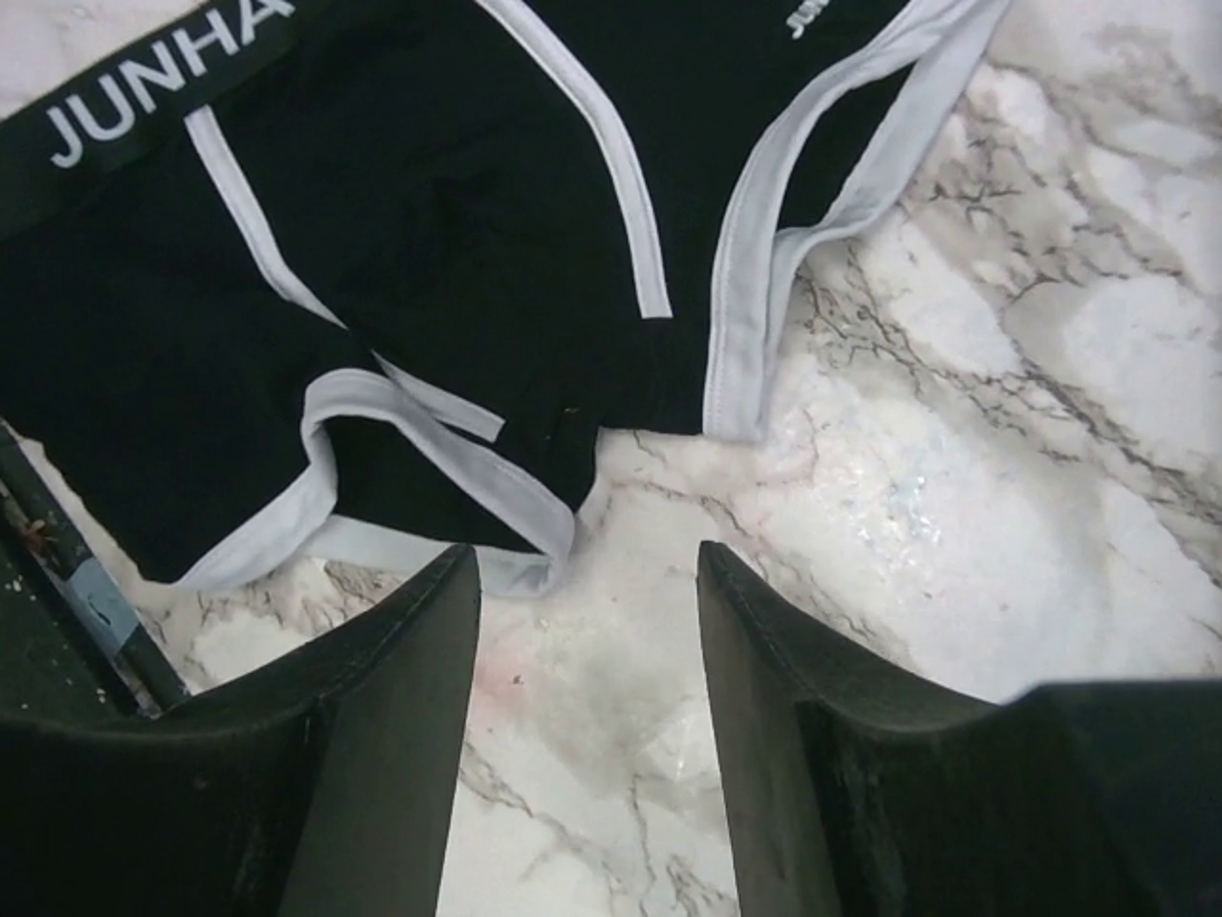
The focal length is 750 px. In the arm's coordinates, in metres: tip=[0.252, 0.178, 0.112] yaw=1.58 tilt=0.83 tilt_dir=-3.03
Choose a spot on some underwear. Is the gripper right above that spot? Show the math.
Underwear: pixel (346, 262)
Spot straight below the gripper: (630, 507)
Offset right in the image ≈ -0.092 m
Offset up in the image ≈ 0.082 m
Image right, in the arm's axes = (cos(yaw), sin(yaw)) = (cos(1.58), sin(1.58)) = (-0.009, 1.000)
Image up, in the arm's axes = (-sin(yaw), cos(yaw)) = (-1.000, -0.009)
Move = offset right · image right + offset up · image up = -0.092 · (-0.009, 1.000) + 0.082 · (-1.000, -0.009) = (-0.081, -0.093) m
New position = tip + move = (0.252, 0.178) + (-0.081, -0.093) = (0.171, 0.085) m
Distance to move = √((-0.081)² + (-0.093)²) = 0.123 m
Lined up (within 0.02 m)? 0.123 ≥ 0.02, so no
